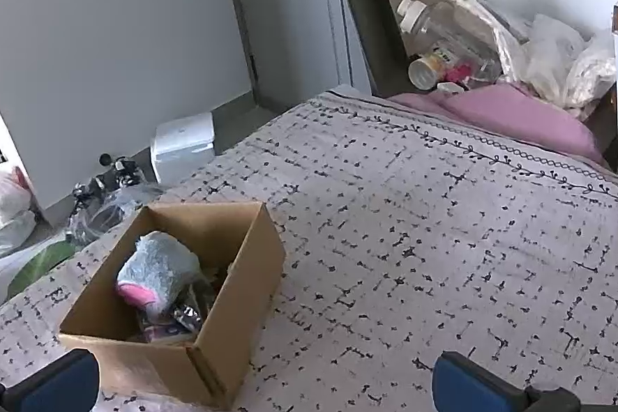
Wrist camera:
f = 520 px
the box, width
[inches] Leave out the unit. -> 7.1
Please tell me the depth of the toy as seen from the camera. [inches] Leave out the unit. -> 19.4
